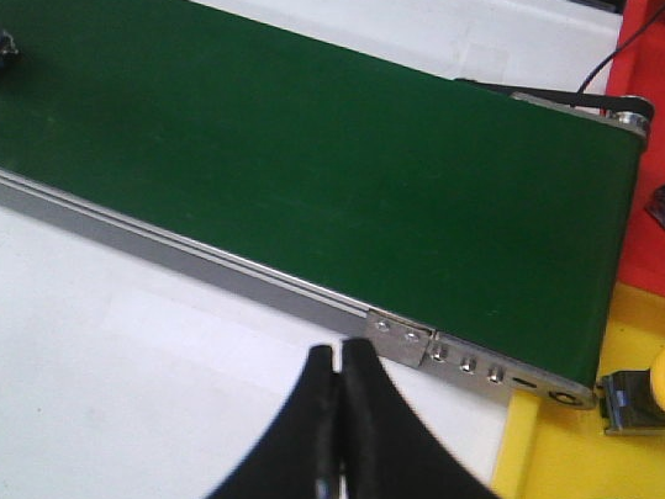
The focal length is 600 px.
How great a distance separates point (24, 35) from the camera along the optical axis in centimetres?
37.6

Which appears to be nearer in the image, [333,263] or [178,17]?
[333,263]

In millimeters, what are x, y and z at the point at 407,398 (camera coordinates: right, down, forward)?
(43, 86, 350)

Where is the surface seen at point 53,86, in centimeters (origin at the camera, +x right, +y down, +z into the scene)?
(-16.4, -9.6, 35.9)

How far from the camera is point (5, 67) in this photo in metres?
0.365

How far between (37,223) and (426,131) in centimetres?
26.0

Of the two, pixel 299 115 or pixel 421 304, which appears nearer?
pixel 421 304

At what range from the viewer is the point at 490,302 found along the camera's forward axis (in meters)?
0.298

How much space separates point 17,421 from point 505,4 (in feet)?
1.436

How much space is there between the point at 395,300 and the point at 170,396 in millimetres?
149

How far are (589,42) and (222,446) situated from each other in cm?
37.9

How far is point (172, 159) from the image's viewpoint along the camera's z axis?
13.23 inches

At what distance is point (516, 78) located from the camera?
43.3 centimetres

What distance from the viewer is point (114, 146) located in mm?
340

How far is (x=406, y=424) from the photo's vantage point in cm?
8.4

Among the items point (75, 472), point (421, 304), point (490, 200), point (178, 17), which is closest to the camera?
point (421, 304)

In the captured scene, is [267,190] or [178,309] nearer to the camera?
[267,190]

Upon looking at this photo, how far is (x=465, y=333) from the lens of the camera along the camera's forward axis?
0.292 meters

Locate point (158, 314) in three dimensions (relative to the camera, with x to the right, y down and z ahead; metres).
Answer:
(-0.107, 0.040, 0.376)

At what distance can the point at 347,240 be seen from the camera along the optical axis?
0.314 meters

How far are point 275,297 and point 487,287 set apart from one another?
0.134 m

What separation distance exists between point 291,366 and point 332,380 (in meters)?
0.269

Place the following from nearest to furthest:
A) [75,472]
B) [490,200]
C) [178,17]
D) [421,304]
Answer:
[421,304]
[490,200]
[75,472]
[178,17]
